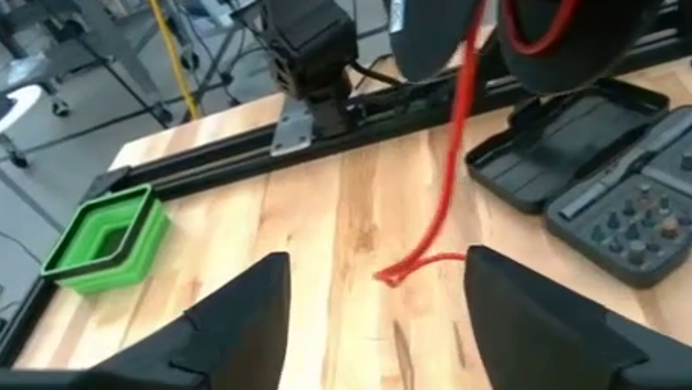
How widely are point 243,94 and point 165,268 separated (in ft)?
6.34

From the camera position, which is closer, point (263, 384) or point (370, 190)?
point (263, 384)

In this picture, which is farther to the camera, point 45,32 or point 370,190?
point 45,32

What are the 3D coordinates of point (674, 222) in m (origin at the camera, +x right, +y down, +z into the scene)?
(0.213, 0.018, 0.323)

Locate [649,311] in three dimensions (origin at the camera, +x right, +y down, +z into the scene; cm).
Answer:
(19.2, 7.3, 31.5)

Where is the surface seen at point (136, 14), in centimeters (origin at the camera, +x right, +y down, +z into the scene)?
(-120.7, -103.8, 279.8)

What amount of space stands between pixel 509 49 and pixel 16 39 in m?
3.75

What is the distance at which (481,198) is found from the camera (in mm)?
435

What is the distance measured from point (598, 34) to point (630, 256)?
275 millimetres

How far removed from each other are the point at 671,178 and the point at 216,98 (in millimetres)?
2300

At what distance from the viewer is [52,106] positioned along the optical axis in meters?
3.41

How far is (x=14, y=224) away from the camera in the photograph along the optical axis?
7.867 feet

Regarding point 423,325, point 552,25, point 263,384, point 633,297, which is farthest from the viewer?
point 423,325

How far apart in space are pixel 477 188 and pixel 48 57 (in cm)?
317.4

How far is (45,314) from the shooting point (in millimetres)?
554

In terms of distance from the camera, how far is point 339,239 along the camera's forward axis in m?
0.47

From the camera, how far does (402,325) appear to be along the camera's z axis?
376 millimetres

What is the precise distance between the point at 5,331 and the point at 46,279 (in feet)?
0.22

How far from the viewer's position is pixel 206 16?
2.28 metres

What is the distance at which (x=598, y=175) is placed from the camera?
38.0 cm

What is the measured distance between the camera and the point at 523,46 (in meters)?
0.12

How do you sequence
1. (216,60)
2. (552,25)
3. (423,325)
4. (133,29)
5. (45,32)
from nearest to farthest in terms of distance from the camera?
1. (552,25)
2. (423,325)
3. (216,60)
4. (133,29)
5. (45,32)

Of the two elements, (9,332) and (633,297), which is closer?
(633,297)
